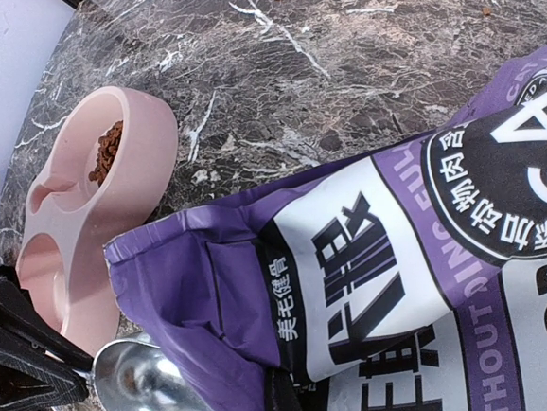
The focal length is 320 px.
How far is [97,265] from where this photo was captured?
10.08 inches

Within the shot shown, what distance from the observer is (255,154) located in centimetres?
24.9

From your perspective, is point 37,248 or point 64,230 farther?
point 37,248

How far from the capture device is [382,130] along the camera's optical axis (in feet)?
0.701

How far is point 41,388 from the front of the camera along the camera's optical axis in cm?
11.7

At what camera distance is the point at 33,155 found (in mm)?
424

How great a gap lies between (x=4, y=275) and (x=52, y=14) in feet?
2.185

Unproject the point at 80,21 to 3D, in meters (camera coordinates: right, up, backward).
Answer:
(-0.369, 0.362, -0.484)

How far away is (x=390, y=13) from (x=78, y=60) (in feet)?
1.556

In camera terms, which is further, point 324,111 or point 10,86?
point 10,86

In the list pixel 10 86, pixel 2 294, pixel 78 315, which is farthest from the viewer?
pixel 10 86

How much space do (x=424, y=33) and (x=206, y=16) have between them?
23.3cm

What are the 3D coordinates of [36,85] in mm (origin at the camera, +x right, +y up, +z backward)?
(-477, 247, -505)

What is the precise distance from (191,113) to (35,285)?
266mm

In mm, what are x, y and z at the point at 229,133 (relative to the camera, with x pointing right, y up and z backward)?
(-36, 60, -264)

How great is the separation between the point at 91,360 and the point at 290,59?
0.851 ft

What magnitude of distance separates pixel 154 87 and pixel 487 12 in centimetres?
33.2

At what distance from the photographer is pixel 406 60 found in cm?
21.7

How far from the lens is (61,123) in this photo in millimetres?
401

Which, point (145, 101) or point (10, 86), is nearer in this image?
point (145, 101)

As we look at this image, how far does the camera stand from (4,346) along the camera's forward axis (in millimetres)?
105

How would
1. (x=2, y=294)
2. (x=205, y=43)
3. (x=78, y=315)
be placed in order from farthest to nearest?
(x=205, y=43) > (x=78, y=315) > (x=2, y=294)

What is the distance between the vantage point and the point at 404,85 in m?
0.213
